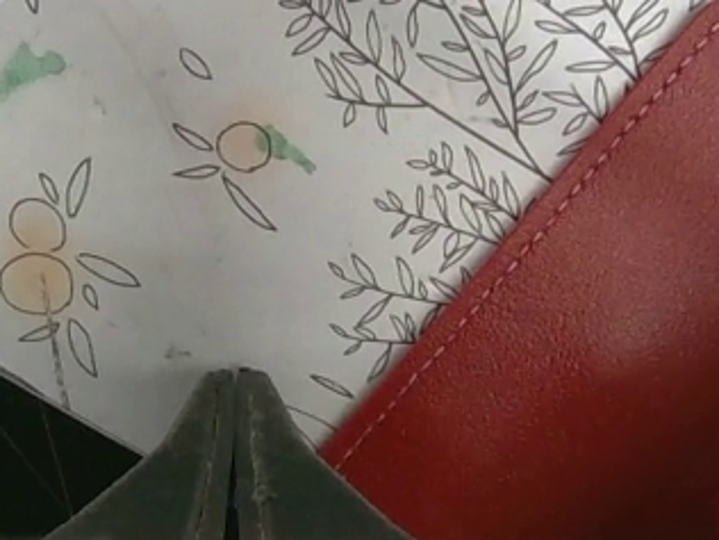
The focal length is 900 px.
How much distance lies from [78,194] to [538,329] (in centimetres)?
7.6

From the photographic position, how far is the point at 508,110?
13.9 centimetres

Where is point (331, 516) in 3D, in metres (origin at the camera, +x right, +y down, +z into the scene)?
(-0.003, 0.024, 0.087)

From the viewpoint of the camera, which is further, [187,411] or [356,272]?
[356,272]

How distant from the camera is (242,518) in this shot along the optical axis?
0.09 meters

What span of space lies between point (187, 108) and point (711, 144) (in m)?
0.08

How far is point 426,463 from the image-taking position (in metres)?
0.15

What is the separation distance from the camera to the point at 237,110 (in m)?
0.14

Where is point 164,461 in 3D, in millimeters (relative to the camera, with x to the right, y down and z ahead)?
(-22, 22, 101)

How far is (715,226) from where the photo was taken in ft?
0.47

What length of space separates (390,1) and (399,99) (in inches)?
0.57

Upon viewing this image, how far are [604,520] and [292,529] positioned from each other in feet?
0.28

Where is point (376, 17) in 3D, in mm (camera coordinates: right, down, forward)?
(2, -37, 134)

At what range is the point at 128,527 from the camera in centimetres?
8.1

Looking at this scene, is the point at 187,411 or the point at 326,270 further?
the point at 326,270

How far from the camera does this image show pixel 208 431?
0.11 metres

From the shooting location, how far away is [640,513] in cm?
15.3

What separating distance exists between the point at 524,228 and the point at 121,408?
0.07m

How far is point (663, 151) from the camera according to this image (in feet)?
0.46
